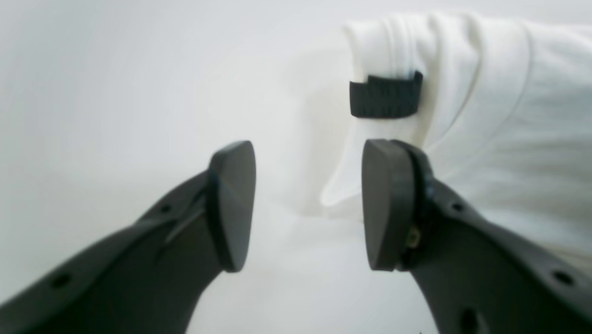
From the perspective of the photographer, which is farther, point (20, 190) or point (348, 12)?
point (20, 190)

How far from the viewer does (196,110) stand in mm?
248

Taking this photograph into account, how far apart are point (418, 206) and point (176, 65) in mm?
227

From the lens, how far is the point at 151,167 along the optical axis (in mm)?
265

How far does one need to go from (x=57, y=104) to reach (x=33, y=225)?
0.12m

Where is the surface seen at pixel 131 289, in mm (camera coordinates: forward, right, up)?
(64, -34, -25)

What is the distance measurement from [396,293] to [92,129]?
11.34 inches

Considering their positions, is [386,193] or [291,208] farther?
[291,208]

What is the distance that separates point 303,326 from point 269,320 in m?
0.03

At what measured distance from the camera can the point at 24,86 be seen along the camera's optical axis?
29.4 cm

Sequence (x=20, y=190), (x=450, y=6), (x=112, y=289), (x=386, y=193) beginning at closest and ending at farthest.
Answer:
(x=112, y=289)
(x=386, y=193)
(x=450, y=6)
(x=20, y=190)

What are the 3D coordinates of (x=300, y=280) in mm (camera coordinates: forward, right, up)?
(240, 4, -90)

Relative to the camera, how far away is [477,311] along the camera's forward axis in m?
0.07

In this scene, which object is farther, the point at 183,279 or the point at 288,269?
the point at 288,269

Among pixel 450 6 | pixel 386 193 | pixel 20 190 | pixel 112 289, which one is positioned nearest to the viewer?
pixel 112 289

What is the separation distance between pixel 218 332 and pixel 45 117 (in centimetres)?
24.8

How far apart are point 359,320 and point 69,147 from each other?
29.2cm

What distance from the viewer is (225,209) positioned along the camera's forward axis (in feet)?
0.30

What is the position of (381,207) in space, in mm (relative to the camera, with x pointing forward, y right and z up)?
(90, 26, -12)

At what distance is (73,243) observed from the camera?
0.979ft

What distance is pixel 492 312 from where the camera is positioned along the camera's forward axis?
0.198ft

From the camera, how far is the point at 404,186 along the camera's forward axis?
0.08m

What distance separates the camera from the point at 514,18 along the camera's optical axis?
183 millimetres
